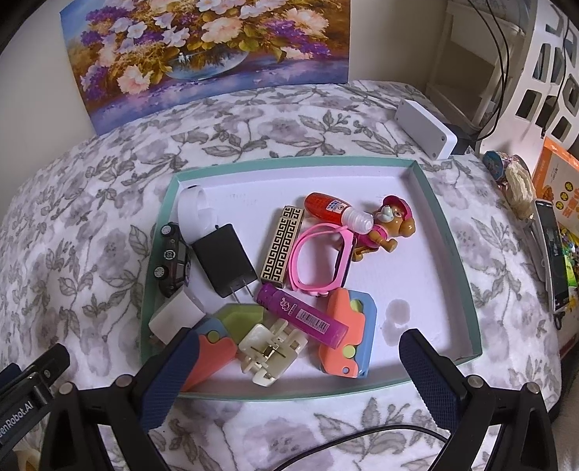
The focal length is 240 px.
Prompt: Locate the teal-rimmed white tray with one point.
Response: (x=465, y=289)

Prompt: nearer the camera? the point at (x=298, y=269) or the white box near (x=426, y=130)
Response: the point at (x=298, y=269)

